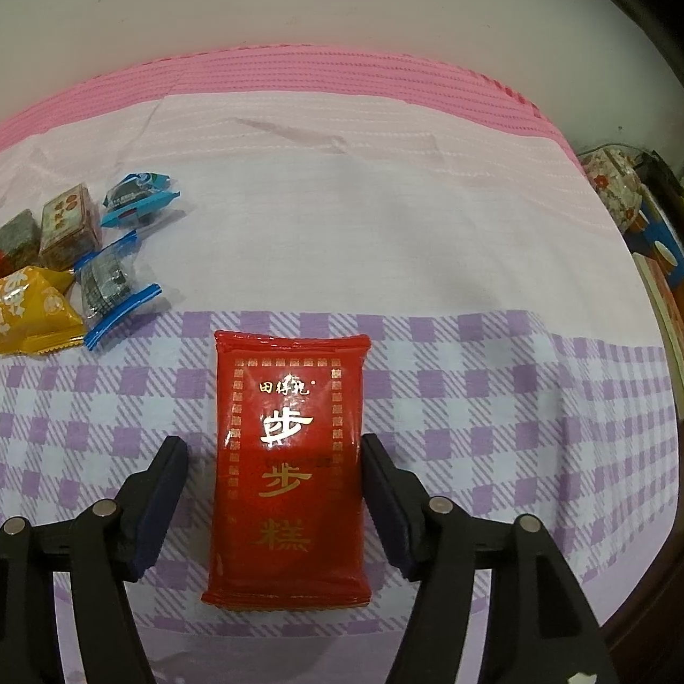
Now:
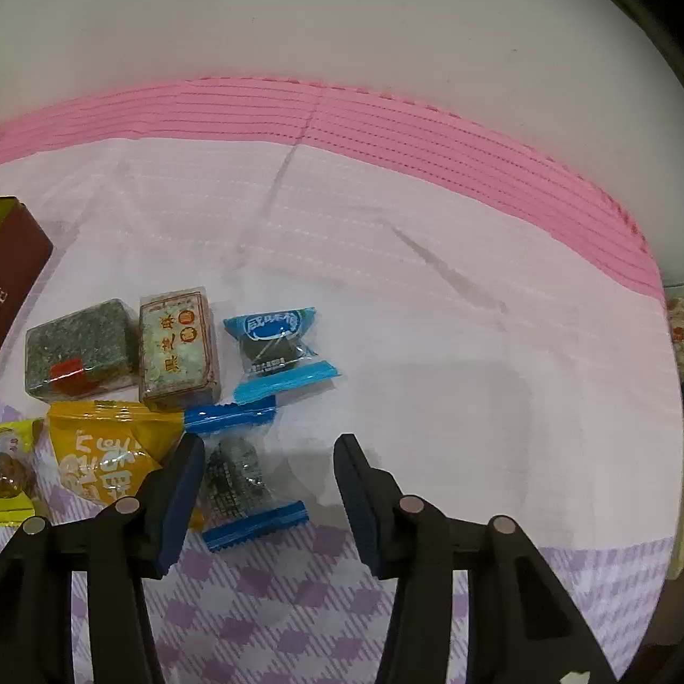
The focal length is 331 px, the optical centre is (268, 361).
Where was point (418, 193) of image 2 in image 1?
[262, 97]
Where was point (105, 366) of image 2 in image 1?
[18, 246]
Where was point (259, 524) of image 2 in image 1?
[122, 308]
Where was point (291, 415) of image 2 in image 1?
[153, 241]
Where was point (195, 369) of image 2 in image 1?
[75, 220]
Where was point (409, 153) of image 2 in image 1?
[258, 78]
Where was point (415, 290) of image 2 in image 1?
[254, 148]
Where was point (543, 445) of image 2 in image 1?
[418, 226]
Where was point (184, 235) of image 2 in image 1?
[79, 171]
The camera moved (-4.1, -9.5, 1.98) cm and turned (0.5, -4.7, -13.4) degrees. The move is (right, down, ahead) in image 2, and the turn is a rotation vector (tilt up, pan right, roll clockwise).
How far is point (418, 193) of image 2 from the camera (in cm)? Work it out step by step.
Match in image 1: (262, 97)
Lens distortion: too large to triangulate
Depth ~ 19.3 cm
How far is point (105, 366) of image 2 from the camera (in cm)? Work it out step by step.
Match in image 1: (18, 246)
Lens distortion: too large to triangulate
Depth ~ 12.9 cm
